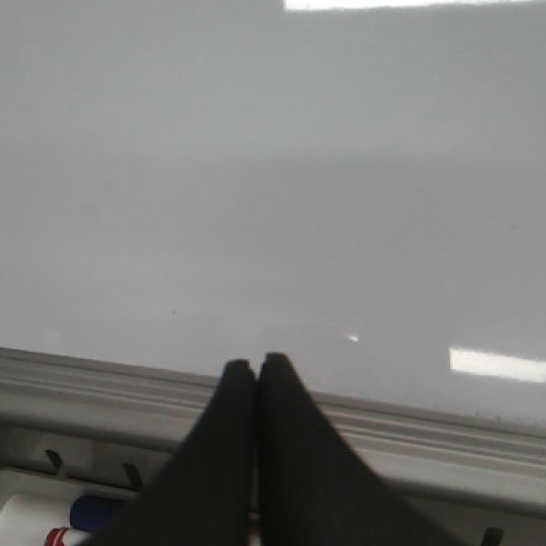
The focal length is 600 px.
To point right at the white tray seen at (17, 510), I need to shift 4.5in left and 5.9in down.
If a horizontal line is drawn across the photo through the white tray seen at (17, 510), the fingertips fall above it.
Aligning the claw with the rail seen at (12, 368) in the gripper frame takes 4.2in left and 2.9in down.
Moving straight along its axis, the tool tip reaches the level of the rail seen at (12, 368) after 5.1in.
